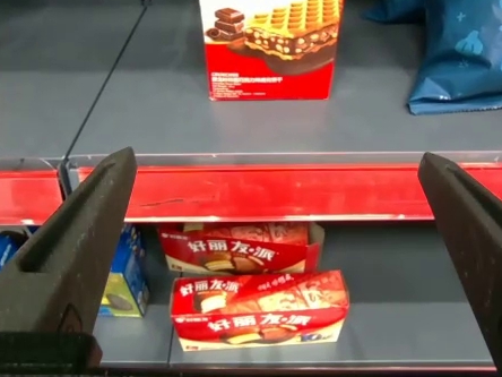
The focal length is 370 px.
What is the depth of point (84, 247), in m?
0.083
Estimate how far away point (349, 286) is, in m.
0.648
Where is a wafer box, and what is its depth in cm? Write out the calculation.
Pixel: (273, 32)
Edge pixels: (204, 35), (338, 35)
Size in pixels = 338 − 204 = 134 px
True size ≈ 10.4 cm
Distance from the camera = focal length × true size / size in pixels = 370 × 10.4 / 134 = 28.7 cm
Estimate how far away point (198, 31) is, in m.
0.419
